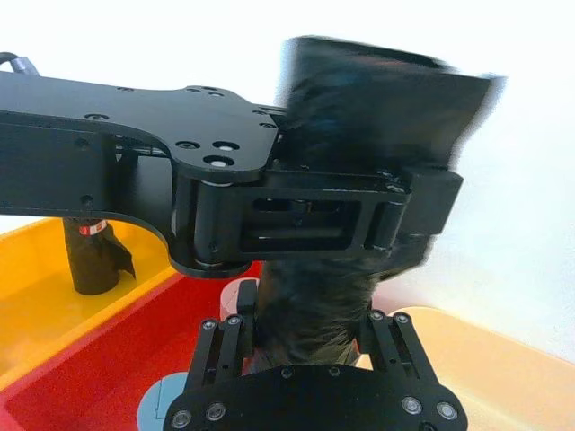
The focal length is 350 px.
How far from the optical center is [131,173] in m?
0.121

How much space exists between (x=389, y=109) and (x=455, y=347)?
1.002 ft

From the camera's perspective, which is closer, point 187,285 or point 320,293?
point 320,293

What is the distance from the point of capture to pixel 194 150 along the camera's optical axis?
0.081 m

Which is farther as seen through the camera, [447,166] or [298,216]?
[447,166]

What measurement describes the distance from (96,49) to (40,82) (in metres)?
0.378

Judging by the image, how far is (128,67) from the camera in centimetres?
40.3

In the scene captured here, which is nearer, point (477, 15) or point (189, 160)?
point (189, 160)

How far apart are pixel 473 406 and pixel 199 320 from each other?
0.275 metres

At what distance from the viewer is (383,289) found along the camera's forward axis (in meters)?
0.354

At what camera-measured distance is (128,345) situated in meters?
0.299

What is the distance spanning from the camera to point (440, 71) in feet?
0.255

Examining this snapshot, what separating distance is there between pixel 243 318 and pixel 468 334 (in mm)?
257

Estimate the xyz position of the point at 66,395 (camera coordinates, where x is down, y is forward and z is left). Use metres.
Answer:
(0.133, 0.258, 0.164)

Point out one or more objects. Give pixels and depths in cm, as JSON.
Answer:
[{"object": "bag", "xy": [359, 118], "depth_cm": 8.4}]

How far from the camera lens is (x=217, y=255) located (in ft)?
0.270

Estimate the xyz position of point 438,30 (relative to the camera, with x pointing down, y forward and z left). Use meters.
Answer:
(-0.128, 0.242, -0.104)

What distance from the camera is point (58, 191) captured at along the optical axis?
0.092m
